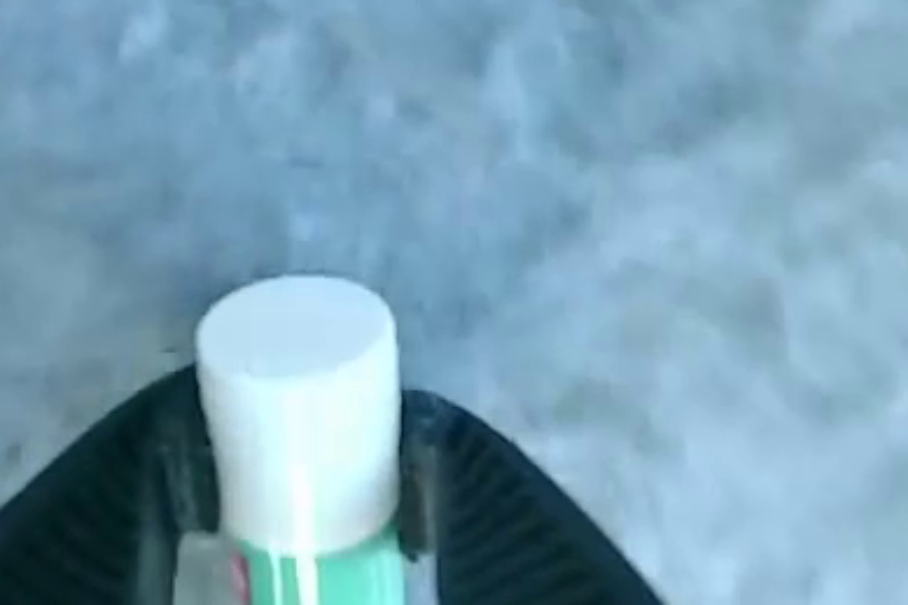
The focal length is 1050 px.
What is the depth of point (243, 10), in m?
0.099
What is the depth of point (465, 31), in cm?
9.9
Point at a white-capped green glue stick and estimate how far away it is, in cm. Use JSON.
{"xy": [302, 391], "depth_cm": 10.1}
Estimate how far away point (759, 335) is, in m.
0.116
